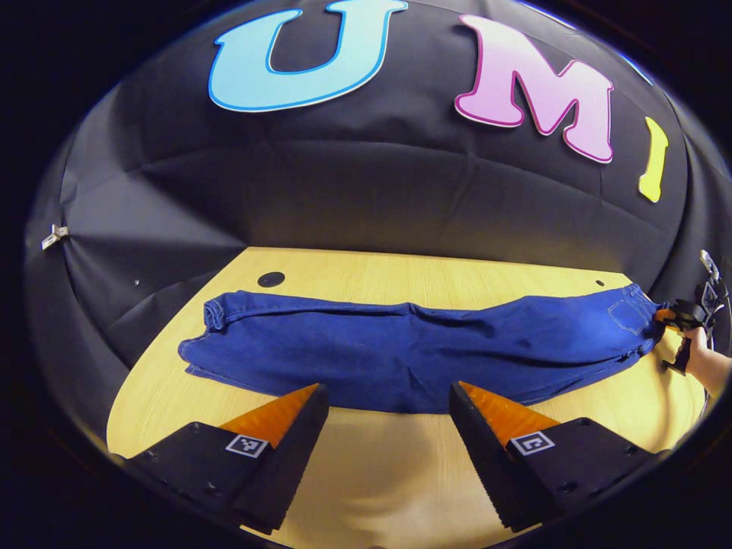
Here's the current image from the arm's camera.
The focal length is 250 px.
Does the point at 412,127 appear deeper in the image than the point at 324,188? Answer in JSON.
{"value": false}
